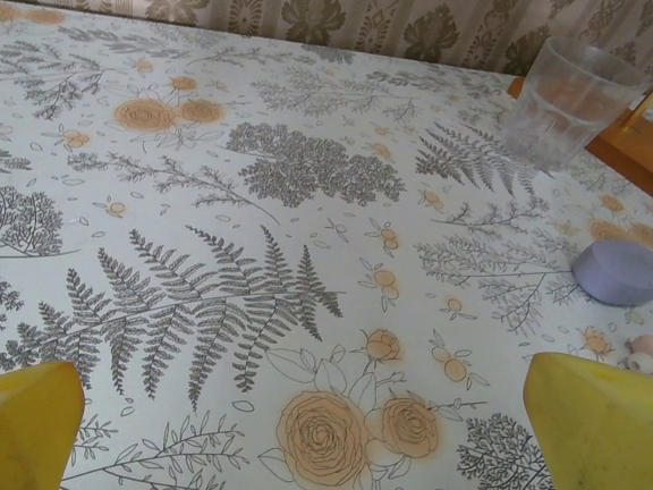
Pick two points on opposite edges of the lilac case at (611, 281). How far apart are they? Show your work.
Actual size ≈ 4.4 cm
Endpoints: (611, 238), (611, 305)
Size in the image = 305 - 238 = 67 px
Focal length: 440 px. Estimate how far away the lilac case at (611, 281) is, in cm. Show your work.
Depth = focal length × actual size / size in the image = 440 × 4.4 / 67 = 28.9 cm
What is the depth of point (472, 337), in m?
0.241
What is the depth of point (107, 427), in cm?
16.9
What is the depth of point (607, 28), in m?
0.541
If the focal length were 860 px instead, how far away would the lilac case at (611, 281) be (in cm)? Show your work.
Depth = focal length × actual size / size in the image = 860 × 4.4 / 67 = 56.5 cm
